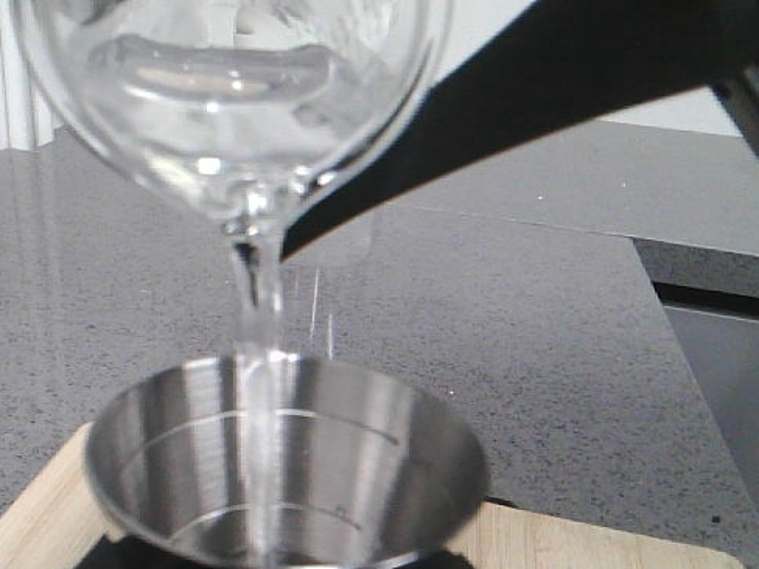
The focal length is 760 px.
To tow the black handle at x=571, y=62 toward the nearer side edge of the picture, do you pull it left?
No.

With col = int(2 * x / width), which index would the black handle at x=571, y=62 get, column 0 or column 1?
Column 1.

